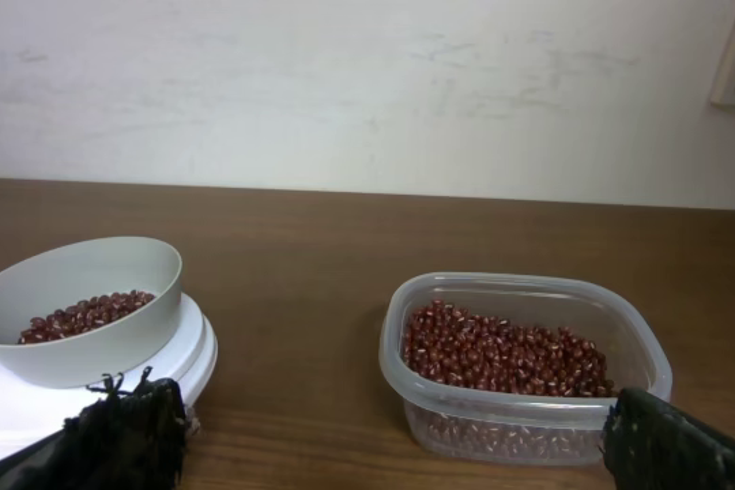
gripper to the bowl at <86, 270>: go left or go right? left
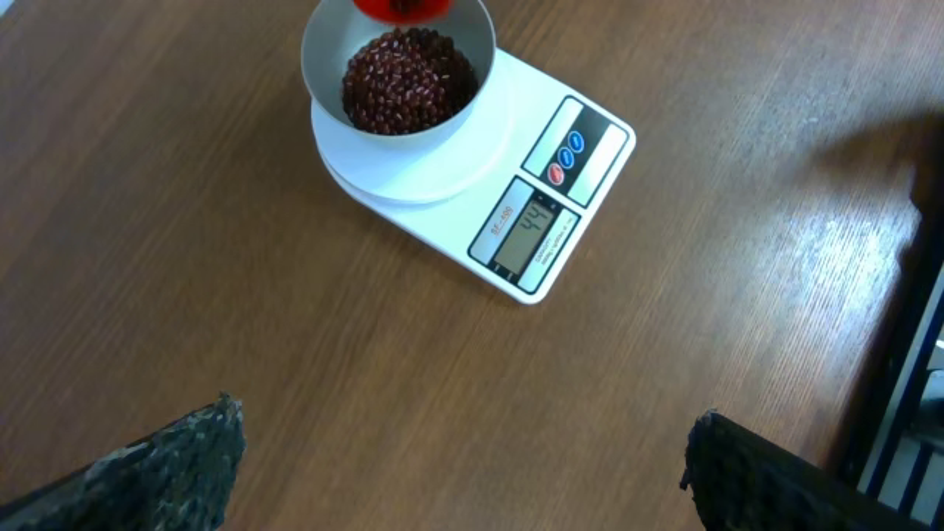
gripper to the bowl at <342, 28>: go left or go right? left
